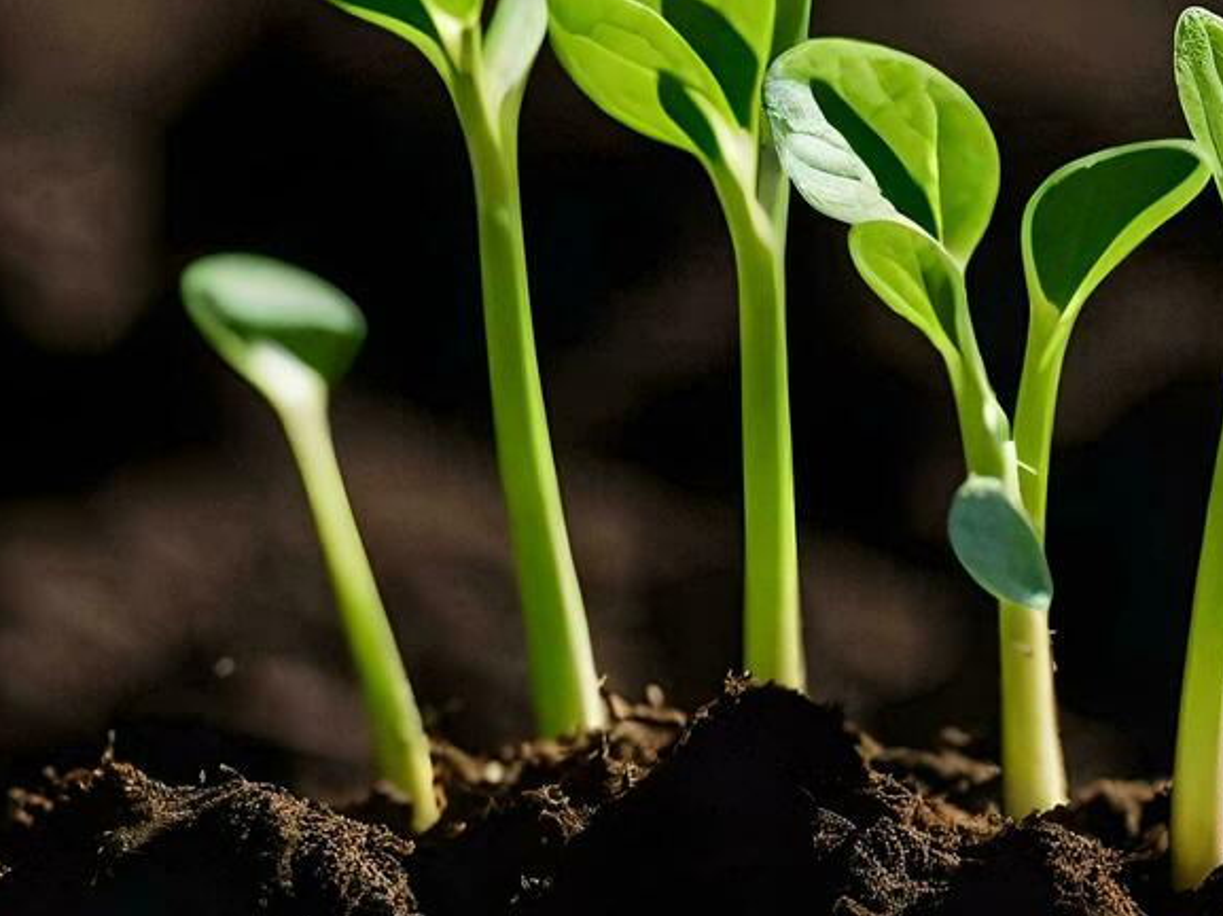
Quick check: width of the thin stem seen at (524, 437)? I need it in millimeters. No need to be exact. Format: JSON Answer: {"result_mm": 3}
What is the real-world size of the thin stem seen at (524, 437) at its longest? I need it in millimeters. No need to be exact. Format: JSON Answer: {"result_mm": 44}
Need depth of the thin stem seen at (524, 437) from the camera. I need it in millimeters. No need to be exact. Format: JSON Answer: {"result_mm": 232}
